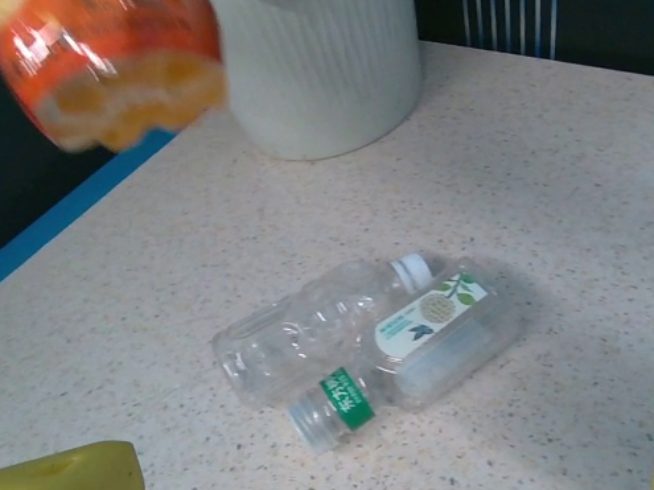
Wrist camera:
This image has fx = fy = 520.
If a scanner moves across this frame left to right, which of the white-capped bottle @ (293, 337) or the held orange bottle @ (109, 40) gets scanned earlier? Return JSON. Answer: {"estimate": "the held orange bottle"}
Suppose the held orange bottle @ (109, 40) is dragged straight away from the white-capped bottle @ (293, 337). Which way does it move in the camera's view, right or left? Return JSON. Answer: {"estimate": "left"}
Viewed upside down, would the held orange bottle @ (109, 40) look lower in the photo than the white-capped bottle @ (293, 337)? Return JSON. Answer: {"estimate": "yes"}
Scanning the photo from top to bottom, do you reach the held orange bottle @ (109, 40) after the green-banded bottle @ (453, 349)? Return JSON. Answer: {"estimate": "no"}
